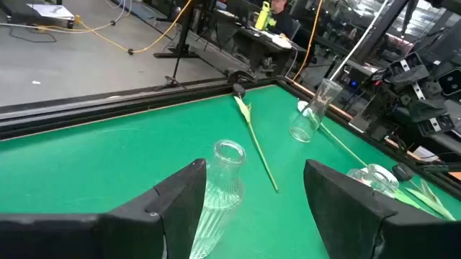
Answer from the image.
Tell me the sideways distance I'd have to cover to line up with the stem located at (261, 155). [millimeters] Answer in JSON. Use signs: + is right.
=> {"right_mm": 43}
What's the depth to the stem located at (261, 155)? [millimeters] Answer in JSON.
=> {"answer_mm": 433}
